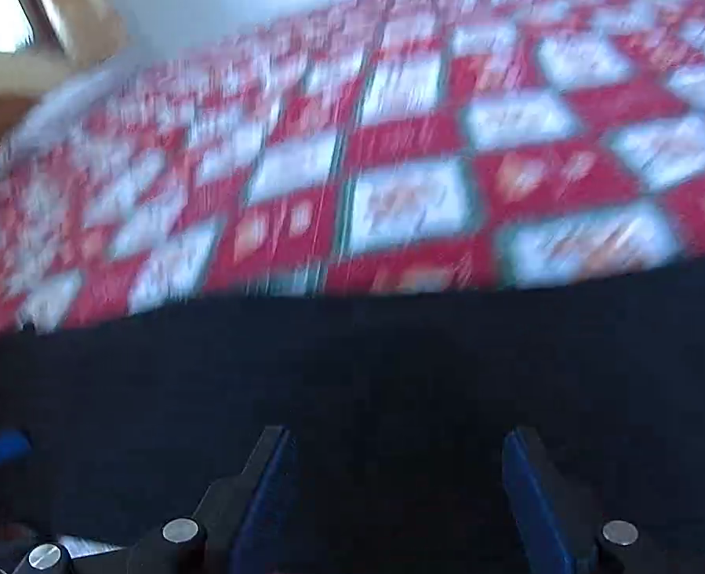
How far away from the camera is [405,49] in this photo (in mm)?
570

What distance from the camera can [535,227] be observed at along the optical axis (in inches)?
9.98

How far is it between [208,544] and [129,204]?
0.532 meters

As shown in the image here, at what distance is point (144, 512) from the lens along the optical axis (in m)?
0.213

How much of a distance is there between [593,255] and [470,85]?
0.291 metres

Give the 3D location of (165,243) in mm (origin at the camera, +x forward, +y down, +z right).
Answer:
(411, -40, -170)

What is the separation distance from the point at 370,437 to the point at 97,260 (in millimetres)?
375

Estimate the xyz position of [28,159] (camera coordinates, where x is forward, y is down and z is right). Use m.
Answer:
(1.159, -0.384, -0.967)

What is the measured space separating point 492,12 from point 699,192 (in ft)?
1.800

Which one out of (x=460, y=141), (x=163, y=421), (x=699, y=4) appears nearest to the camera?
(x=163, y=421)

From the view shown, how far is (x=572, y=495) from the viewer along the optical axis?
79 mm

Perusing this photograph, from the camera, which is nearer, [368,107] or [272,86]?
[368,107]

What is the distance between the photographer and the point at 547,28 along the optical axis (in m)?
0.517

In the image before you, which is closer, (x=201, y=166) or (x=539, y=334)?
(x=539, y=334)

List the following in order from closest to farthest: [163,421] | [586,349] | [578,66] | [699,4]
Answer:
[586,349] → [163,421] → [578,66] → [699,4]

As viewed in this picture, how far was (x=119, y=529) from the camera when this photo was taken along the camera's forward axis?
21.1 centimetres

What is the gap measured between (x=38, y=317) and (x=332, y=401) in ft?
1.157

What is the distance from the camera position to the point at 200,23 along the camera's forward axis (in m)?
2.183

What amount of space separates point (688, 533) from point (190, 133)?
2.290 ft

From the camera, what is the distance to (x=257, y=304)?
0.920 ft

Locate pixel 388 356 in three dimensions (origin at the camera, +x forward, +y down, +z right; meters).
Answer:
(0.220, 0.032, 0.016)

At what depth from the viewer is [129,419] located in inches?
10.12

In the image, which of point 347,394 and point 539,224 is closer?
point 347,394
